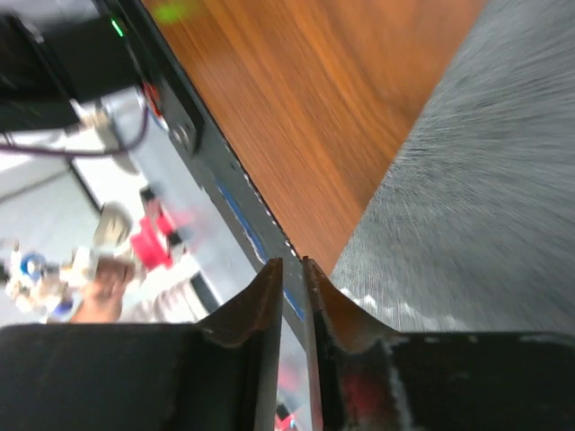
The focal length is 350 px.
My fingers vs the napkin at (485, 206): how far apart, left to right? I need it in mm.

To be in line with the napkin at (485, 206), the fingertips should slide 57 millimeters right.

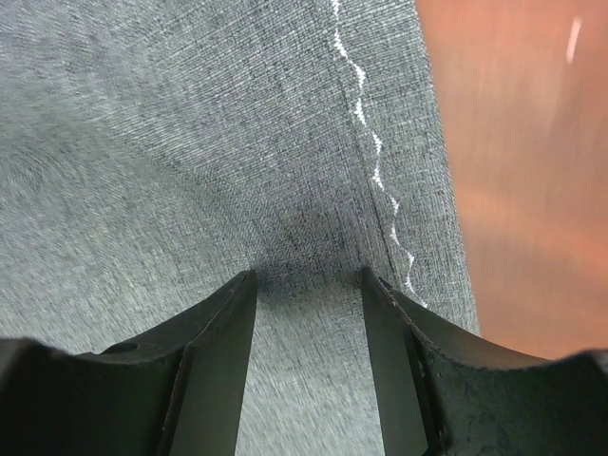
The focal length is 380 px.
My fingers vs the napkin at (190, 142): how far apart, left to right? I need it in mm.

To be in line with the napkin at (190, 142), the fingertips should slide 46 millimeters left.

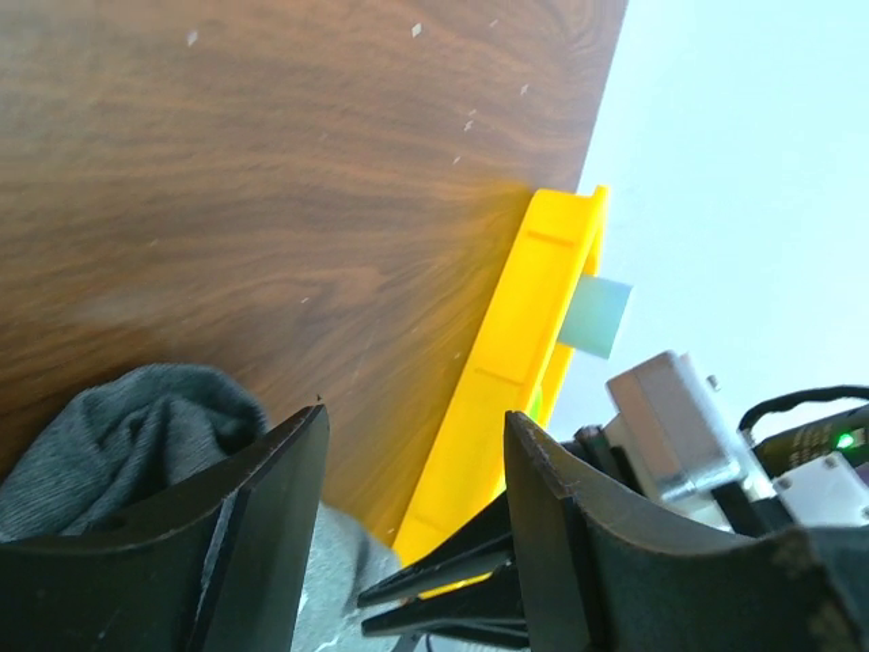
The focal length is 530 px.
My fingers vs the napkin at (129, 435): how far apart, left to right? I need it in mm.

To be in line with the napkin at (129, 435), the fingertips should slide 71 millimeters left.

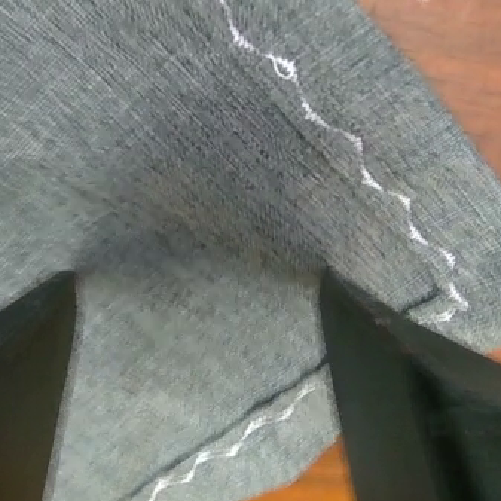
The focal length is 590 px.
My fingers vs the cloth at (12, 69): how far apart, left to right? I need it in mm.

To be in line with the cloth at (12, 69), the fingertips should slide 42 millimeters left.

